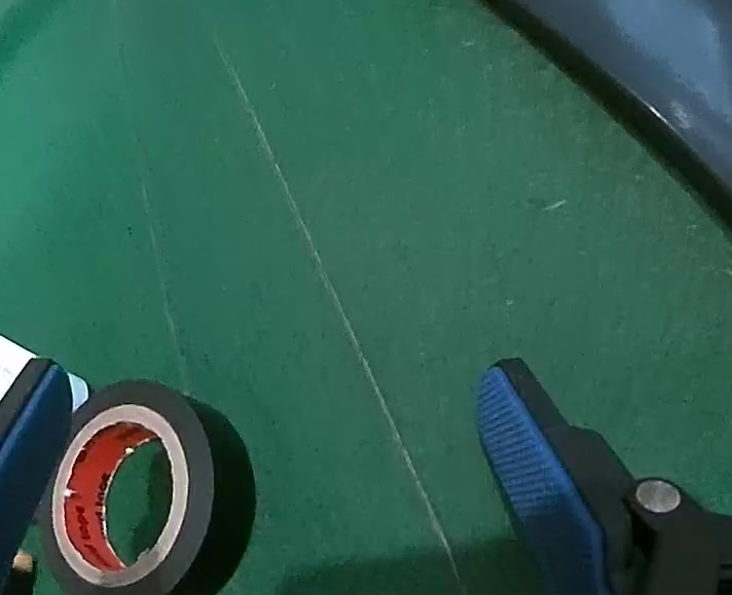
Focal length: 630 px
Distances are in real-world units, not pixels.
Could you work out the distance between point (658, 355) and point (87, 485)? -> 14.2 cm
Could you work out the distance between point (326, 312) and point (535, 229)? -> 5.7 cm
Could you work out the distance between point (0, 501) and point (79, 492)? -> 8.2 cm
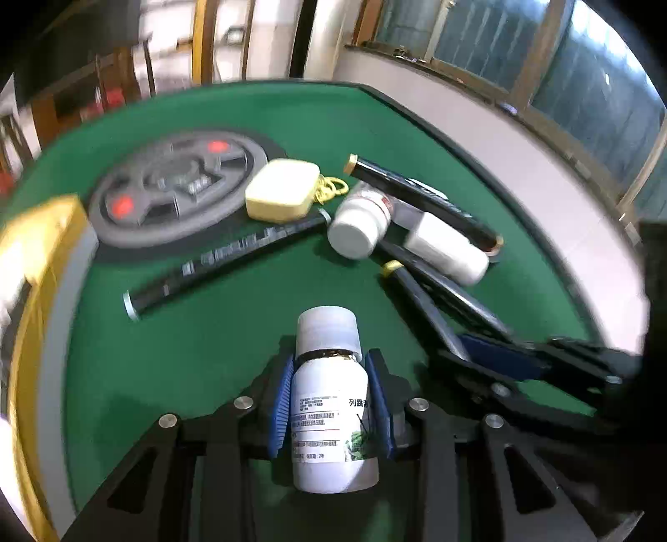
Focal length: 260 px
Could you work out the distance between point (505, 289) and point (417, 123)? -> 38.6 cm
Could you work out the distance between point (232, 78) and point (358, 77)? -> 99.2 cm
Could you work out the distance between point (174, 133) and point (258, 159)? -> 15.9 cm
